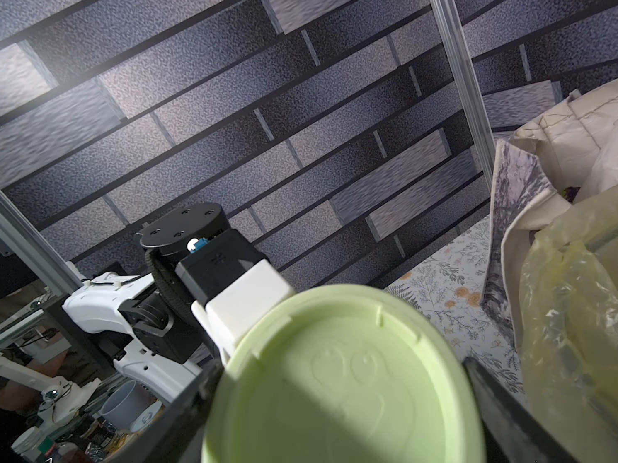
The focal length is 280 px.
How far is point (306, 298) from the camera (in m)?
0.094
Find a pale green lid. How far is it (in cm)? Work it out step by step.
Position in the image: (342, 379)
Edges: (224, 373), (465, 373)
Apparent size = 465 - 224 = 241 px
True size ≈ 7.2 cm
Depth = focal length × true size / apparent size = 280 × 7.2 / 241 = 8.4 cm
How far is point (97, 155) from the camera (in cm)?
55.3
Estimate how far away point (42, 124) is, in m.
0.518
